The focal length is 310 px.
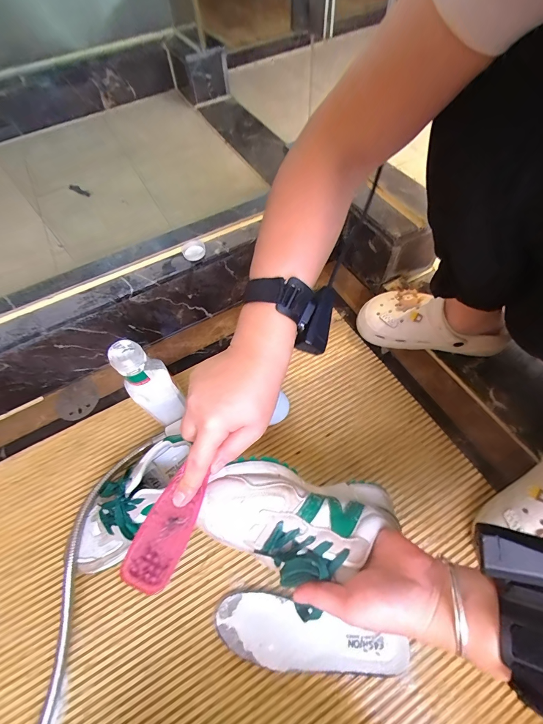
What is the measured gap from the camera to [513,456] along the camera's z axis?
509 millimetres

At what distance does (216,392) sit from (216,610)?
0.33 meters

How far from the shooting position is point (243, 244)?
1.881 ft

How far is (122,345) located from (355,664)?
1.561ft

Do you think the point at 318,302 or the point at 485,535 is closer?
the point at 485,535

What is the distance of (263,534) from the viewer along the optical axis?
11.65 inches

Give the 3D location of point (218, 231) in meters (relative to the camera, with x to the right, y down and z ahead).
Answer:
(-0.097, -0.239, 0.577)

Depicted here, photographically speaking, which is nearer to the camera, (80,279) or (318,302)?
(318,302)

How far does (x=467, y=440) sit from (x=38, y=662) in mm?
679

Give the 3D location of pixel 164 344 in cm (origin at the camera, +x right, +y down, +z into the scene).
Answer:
(-21.8, -3.7, 64.2)

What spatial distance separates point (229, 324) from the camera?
0.67 meters

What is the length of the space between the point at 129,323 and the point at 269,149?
79.8cm

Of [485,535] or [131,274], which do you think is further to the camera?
[131,274]

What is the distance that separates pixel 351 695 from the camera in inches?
14.71

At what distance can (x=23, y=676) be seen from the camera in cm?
38.9

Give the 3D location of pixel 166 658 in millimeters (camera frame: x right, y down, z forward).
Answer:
(-132, 371, 394)

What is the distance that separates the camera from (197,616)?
41.3 cm

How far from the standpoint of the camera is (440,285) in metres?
0.43

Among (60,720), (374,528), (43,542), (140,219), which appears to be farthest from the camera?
(140,219)

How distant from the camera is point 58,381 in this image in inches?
22.99

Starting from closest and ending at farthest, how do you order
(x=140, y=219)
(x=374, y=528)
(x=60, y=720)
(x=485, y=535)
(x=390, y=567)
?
1. (x=485, y=535)
2. (x=390, y=567)
3. (x=374, y=528)
4. (x=60, y=720)
5. (x=140, y=219)

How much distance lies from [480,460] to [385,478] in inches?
6.35

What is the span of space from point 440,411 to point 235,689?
0.49 m
